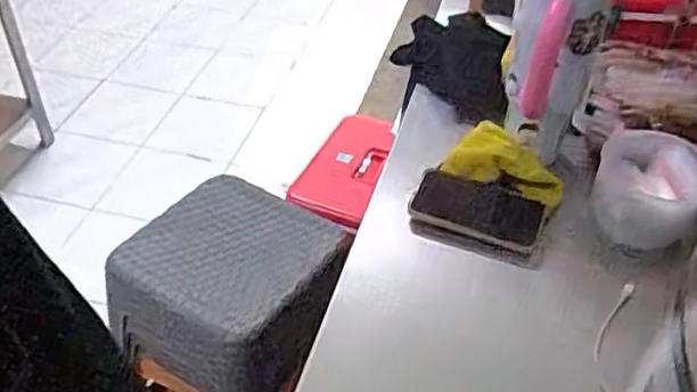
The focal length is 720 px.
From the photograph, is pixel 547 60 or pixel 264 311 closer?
pixel 547 60

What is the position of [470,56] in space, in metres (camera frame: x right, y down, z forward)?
(0.177, -0.202, 1.048)

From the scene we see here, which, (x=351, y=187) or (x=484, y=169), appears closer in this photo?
(x=484, y=169)

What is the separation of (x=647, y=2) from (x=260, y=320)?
2.591 feet

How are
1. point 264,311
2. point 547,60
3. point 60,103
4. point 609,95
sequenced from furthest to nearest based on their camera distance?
point 60,103 > point 264,311 > point 609,95 > point 547,60

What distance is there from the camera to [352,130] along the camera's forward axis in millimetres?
1769

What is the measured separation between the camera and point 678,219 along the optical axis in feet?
2.539

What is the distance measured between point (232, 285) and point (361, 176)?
65.4 centimetres

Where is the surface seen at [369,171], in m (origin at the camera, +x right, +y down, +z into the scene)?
(0.048, -0.056, 1.652)

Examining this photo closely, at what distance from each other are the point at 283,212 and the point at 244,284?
15.1cm

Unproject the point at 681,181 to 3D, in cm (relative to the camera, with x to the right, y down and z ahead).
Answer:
(36.7, -1.6, 79.7)

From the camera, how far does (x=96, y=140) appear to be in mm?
2476

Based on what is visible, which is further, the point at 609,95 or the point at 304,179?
the point at 304,179

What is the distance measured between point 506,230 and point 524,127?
0.492 ft

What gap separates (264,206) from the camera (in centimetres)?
116.9

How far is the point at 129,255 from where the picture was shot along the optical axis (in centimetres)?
107.2

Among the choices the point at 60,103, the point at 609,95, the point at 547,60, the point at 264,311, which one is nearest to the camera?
the point at 547,60

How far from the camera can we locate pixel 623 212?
0.822m

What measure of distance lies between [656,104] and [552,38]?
210 mm

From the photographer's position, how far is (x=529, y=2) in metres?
0.803

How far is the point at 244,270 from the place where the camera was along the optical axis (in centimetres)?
108.0

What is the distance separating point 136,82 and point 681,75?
2210mm

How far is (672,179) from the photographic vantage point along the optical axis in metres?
0.806
